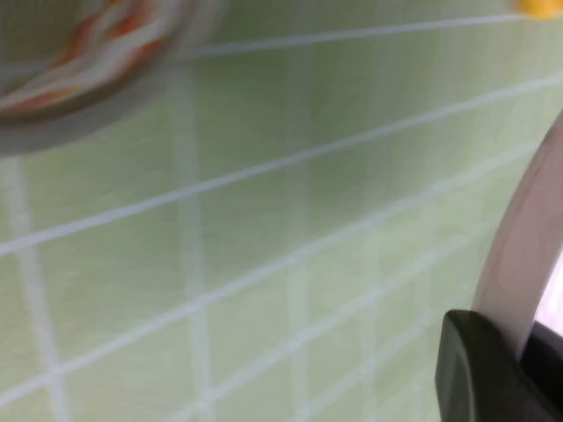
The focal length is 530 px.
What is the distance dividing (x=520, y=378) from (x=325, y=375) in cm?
18.2

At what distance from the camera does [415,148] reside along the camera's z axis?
0.270 m

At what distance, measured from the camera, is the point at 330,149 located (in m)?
0.223

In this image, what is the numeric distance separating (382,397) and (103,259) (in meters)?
0.198

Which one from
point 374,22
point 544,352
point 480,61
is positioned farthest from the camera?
point 480,61

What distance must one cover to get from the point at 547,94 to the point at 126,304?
0.336 m

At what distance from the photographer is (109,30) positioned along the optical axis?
0.145 m

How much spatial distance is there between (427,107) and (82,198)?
0.183 m

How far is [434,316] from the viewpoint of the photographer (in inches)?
12.78

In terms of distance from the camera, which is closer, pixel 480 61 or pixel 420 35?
pixel 420 35

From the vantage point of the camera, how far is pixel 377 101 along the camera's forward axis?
238mm

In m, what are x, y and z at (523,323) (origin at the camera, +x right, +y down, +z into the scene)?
(0.044, 0.019, 0.096)

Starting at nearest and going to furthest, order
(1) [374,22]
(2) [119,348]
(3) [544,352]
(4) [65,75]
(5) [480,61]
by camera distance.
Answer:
1. (3) [544,352]
2. (4) [65,75]
3. (2) [119,348]
4. (1) [374,22]
5. (5) [480,61]

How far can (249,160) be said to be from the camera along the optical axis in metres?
0.192

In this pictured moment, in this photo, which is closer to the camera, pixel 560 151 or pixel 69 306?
pixel 560 151

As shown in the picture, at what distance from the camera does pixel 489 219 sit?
352mm

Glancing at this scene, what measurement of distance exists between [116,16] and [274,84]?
64 millimetres

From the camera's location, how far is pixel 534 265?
96mm

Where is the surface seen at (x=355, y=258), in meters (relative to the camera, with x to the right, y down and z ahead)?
(0.037, 0.019, 0.254)

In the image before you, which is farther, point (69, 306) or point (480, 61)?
point (480, 61)

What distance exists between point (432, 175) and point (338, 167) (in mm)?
82

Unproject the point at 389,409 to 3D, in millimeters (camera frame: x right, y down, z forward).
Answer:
(64, 110, 307)

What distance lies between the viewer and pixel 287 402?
0.240 meters
